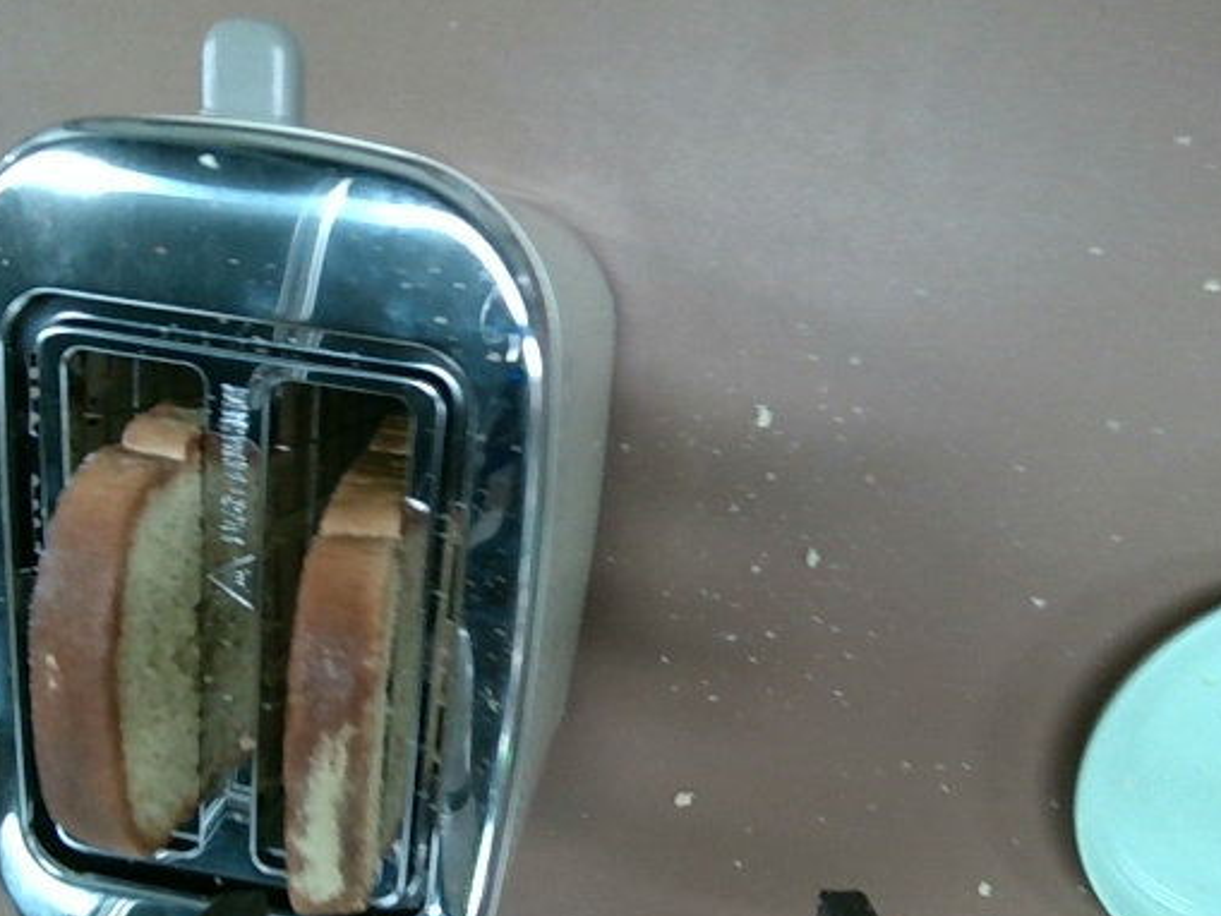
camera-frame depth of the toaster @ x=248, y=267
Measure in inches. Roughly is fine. 8 inches from the camera.
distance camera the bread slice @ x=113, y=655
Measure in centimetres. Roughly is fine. About 20 centimetres from the camera.
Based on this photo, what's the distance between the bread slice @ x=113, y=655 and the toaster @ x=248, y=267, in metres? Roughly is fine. That's roughly 0.09 metres.
